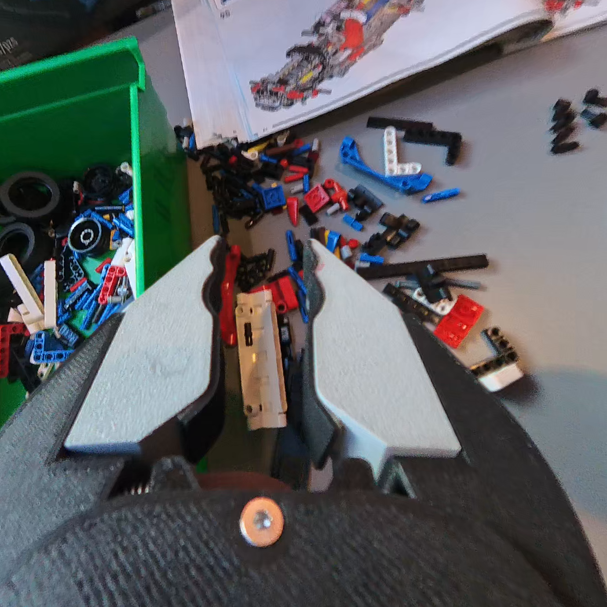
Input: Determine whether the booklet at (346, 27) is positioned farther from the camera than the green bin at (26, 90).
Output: yes
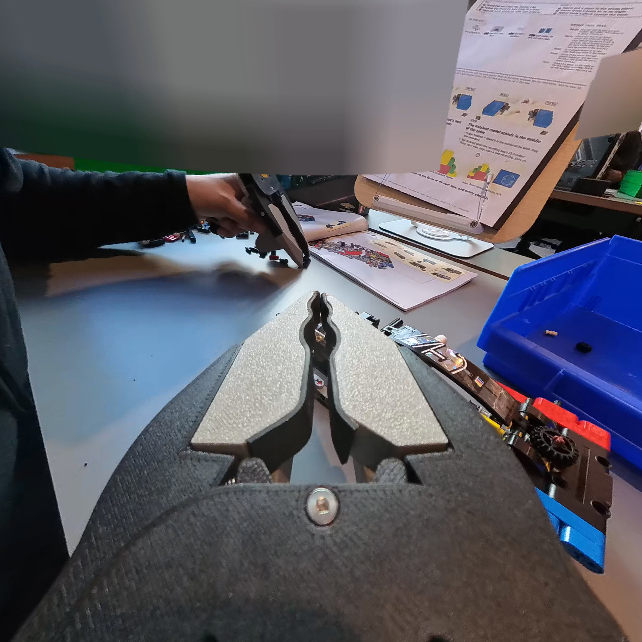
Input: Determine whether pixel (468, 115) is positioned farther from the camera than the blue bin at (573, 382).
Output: yes
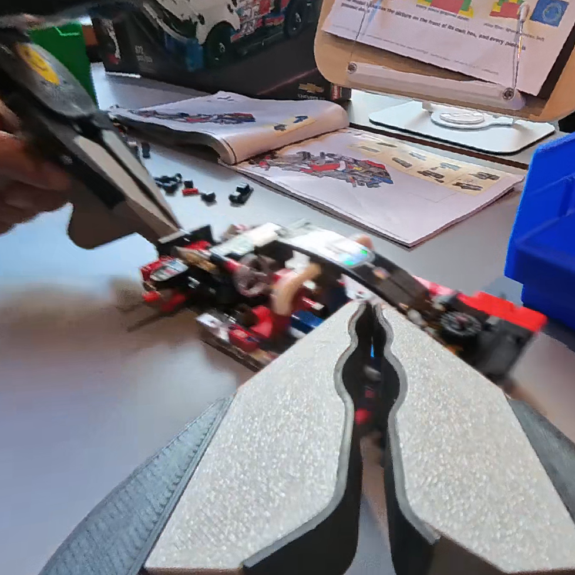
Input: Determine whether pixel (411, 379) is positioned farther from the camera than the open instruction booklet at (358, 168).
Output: no
